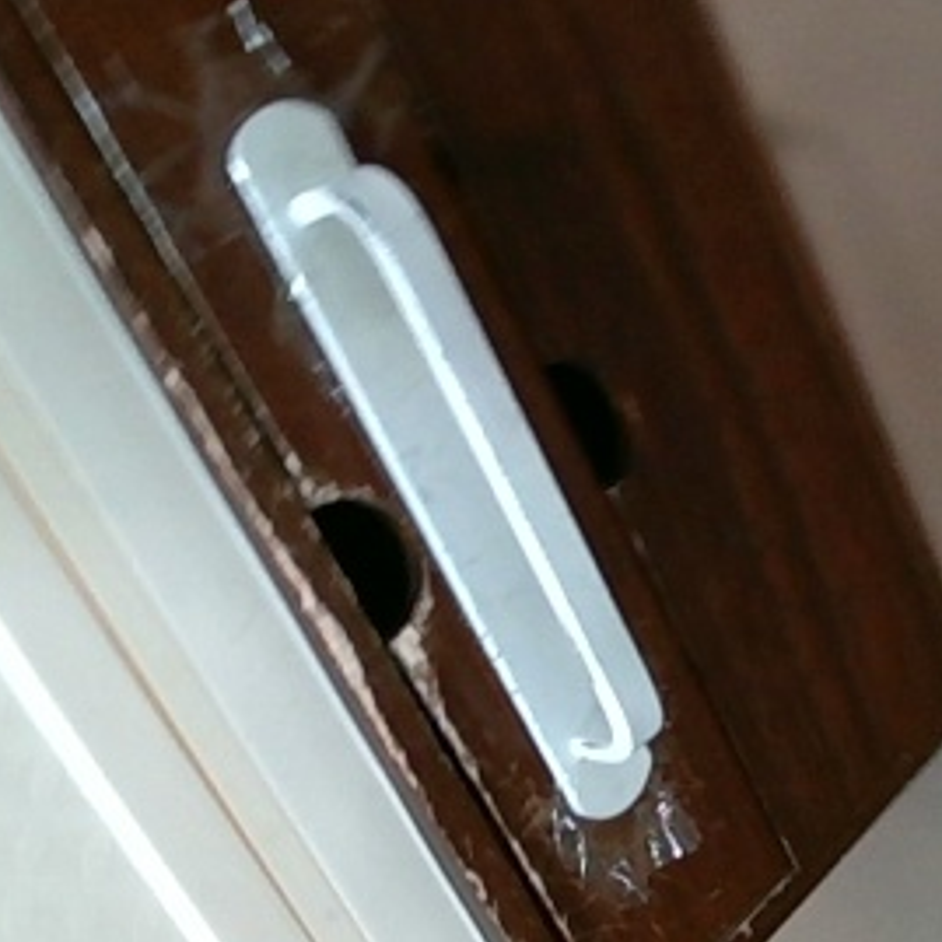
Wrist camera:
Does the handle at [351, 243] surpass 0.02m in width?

yes

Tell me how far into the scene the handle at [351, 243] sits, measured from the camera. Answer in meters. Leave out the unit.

0.339

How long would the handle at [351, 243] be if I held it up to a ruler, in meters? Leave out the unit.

0.218

